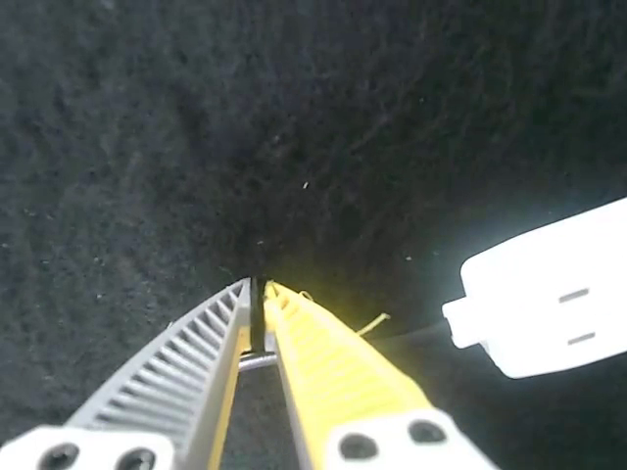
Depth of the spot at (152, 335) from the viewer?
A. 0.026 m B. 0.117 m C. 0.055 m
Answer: B
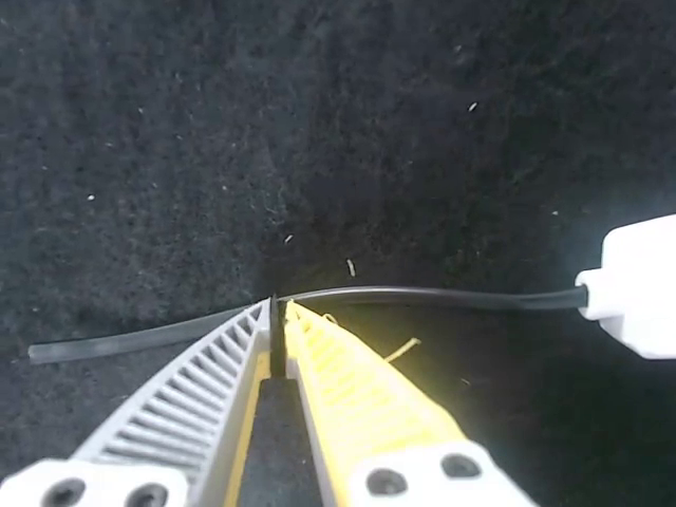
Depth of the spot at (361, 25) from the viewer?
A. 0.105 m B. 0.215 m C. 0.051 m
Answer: A
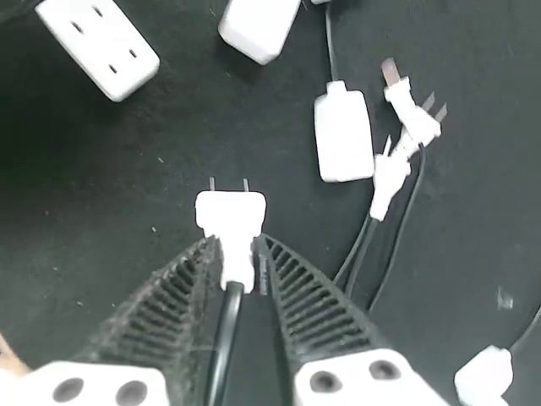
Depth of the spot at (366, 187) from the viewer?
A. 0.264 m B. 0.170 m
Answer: A
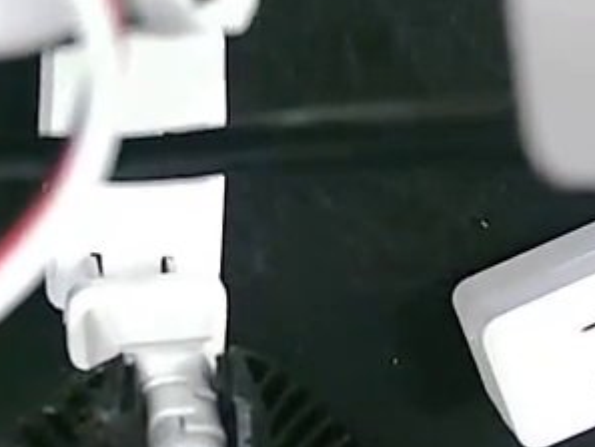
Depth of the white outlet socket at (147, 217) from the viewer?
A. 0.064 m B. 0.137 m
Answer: B
